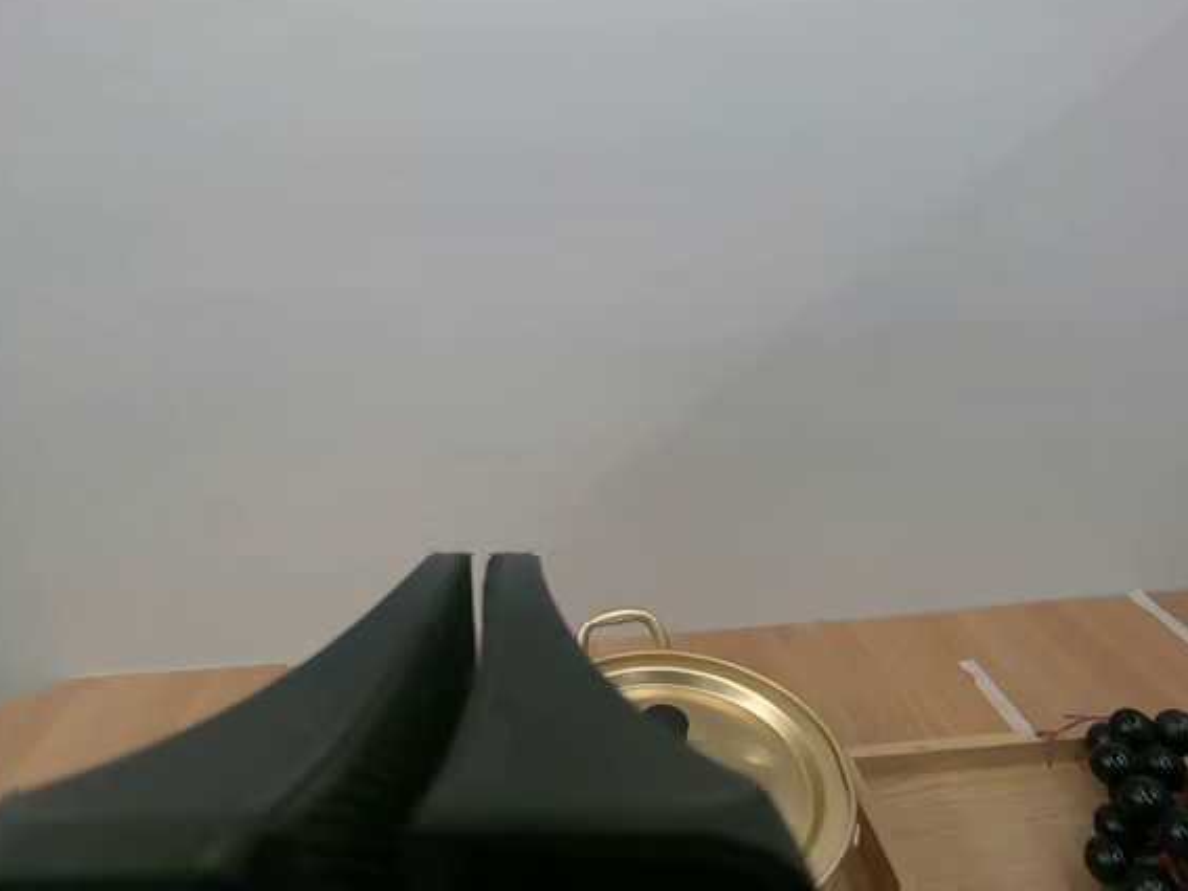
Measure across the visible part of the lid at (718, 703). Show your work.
Physical span ~ 16.5 cm
Edge pixels: (622, 611), (851, 832)
Span in pixels = sqrt((851 - 622)**2 + (832 - 611)**2) = 318 px
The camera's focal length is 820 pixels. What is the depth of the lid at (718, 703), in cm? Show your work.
Depth = focal length * physical span / span in pixels = 820 * 16.5 / 318 = 42.5 cm
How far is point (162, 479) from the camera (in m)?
0.523
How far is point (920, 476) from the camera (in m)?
0.565
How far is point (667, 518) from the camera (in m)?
0.561
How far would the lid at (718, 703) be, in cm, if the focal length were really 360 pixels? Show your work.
Depth = focal length * physical span / span in pixels = 360 * 16.5 / 318 = 18.7 cm
